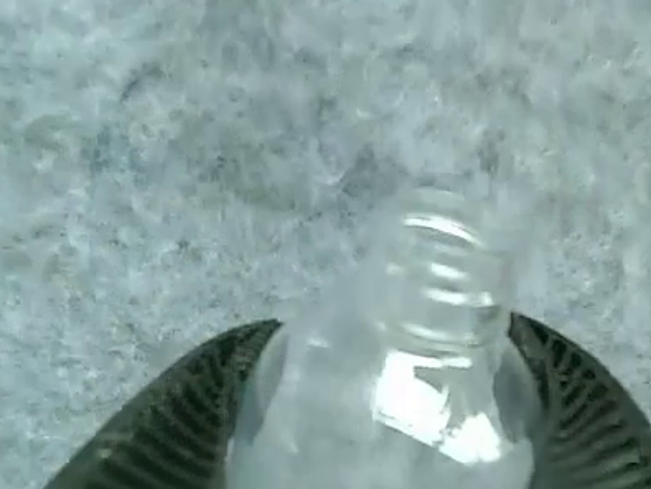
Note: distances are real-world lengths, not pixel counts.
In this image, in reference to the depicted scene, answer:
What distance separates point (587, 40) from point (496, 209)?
0.154 feet

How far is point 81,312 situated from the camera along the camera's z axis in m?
0.170

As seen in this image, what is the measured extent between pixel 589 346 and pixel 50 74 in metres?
0.138

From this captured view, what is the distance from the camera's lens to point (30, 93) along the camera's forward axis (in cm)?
16.8

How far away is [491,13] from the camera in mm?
172

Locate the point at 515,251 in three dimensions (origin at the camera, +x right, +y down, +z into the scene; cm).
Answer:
(4.5, 0.2, 17.3)

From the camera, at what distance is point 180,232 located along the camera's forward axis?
170 millimetres

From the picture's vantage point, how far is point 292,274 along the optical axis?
17.1cm

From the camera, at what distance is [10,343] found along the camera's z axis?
170 millimetres

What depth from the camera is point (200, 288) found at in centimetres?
17.1

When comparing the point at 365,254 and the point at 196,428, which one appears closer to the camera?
the point at 196,428

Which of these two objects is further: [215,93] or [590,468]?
[215,93]

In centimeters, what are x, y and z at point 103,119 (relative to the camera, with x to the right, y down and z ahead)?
(-4.9, -2.8, 16.8)

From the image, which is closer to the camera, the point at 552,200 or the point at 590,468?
the point at 590,468

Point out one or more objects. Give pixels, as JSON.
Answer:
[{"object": "bottle", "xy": [393, 437]}]

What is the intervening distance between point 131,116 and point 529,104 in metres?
0.092

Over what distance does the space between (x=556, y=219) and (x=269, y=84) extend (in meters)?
0.074

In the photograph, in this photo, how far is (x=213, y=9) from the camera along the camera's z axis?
16.9cm
